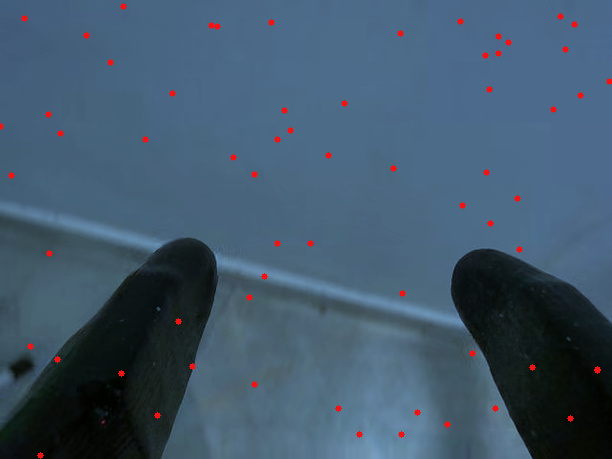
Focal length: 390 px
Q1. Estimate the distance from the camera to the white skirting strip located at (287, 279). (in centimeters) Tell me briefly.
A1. Maybe 67.6 centimetres.

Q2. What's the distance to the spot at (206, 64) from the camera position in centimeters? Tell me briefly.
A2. Around 30.5 centimetres.

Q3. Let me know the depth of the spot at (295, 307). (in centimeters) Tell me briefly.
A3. Around 73.8 centimetres.

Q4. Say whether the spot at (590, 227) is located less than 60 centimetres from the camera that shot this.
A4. yep

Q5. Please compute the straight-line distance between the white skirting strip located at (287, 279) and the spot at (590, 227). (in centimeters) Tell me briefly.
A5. Just about 44.1 centimetres.

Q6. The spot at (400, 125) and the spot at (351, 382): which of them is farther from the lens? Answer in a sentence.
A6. That's the spot at (351, 382).

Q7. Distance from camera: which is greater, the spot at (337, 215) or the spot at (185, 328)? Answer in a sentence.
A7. The spot at (337, 215) is further.

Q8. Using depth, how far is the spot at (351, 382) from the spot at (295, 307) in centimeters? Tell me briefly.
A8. ~16.8 centimetres

